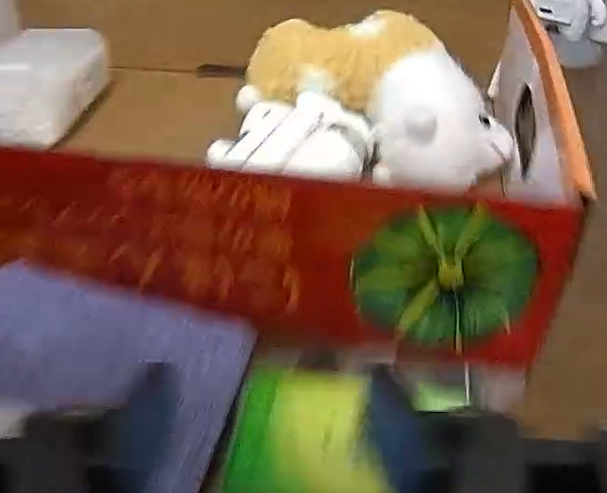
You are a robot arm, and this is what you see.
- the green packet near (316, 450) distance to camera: 18.2cm
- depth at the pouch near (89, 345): 21.6cm
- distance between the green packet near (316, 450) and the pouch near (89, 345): 8.3cm
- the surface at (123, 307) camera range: 22.8cm
